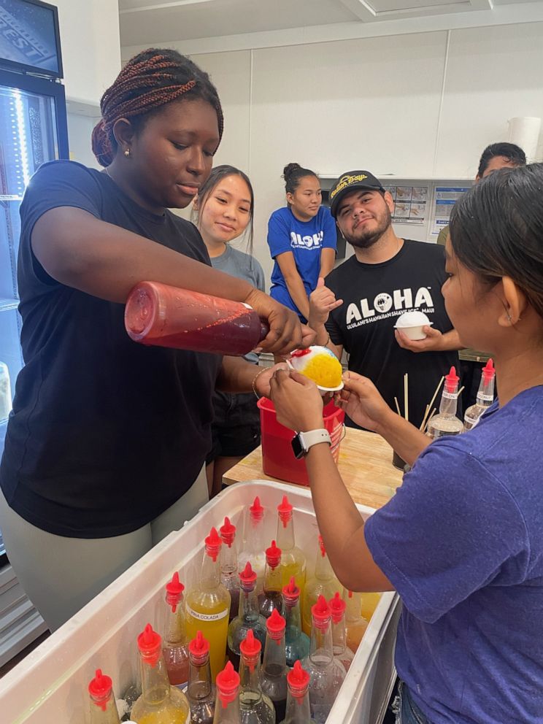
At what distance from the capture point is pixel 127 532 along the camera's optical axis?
41.8 inches

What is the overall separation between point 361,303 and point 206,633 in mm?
1649

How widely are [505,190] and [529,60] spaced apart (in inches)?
152

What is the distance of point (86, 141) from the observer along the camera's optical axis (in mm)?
2840

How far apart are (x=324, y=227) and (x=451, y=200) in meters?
1.04

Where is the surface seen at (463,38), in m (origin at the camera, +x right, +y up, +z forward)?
(1.44, 2.42, 3.76)

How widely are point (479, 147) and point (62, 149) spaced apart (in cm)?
315

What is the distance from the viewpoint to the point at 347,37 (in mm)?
4113

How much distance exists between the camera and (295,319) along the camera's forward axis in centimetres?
100

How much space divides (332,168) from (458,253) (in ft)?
13.4

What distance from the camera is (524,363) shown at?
0.71m

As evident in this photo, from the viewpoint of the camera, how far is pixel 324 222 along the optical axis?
4043mm

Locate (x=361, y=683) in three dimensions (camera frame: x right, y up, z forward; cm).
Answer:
(14, -48, 75)

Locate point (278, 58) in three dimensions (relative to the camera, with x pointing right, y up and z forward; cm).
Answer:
(6, 270, 448)

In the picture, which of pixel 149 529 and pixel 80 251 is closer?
pixel 80 251

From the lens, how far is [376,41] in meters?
4.05

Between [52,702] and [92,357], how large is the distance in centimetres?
55

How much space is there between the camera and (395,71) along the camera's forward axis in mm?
4059

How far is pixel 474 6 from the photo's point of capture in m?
3.54

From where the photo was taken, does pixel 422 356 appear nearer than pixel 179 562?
No

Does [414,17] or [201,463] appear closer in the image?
[201,463]

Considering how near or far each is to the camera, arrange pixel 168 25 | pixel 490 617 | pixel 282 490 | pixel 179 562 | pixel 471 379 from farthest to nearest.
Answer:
1. pixel 168 25
2. pixel 471 379
3. pixel 282 490
4. pixel 179 562
5. pixel 490 617

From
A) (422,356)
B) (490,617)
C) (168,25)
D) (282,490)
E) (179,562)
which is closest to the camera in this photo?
(490,617)
